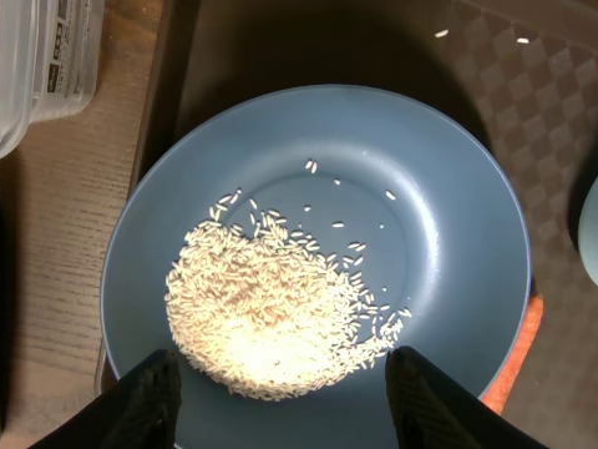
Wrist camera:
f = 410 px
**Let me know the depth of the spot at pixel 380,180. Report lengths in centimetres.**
21.9 centimetres.

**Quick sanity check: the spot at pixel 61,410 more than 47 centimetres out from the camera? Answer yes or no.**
No.

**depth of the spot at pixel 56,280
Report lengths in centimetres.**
21.1 centimetres.

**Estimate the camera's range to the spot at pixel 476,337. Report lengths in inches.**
8.7 inches.

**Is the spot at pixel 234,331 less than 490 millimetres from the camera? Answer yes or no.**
Yes.

